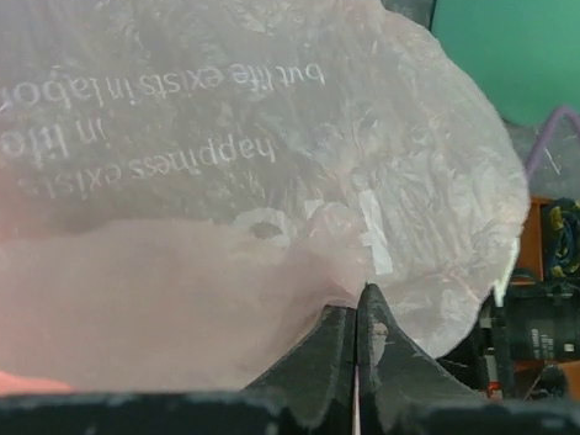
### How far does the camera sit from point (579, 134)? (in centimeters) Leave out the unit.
62.3

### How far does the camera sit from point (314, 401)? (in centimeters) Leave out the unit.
7.3

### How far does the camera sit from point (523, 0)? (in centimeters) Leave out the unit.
42.5

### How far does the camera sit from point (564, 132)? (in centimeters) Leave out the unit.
62.4

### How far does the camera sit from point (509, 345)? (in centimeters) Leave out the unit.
36.2

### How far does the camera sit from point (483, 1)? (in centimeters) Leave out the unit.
46.7

